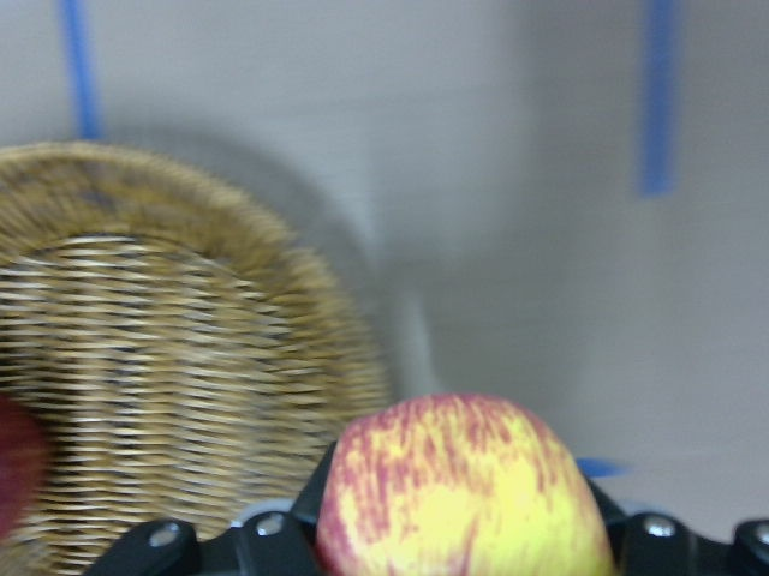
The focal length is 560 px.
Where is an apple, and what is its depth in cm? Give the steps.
Location: (447, 485)
Endpoints: (326, 484), (586, 484)
Size in pixels = 586 − 326 = 260 px
Actual size ≈ 5.5 cm
Distance = focal length × actual size ÷ size in pixels = 560 × 5.5 ÷ 260 = 11.8 cm
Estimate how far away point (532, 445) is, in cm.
11.9
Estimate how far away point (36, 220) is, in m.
0.241
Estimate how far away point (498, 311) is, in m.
0.255
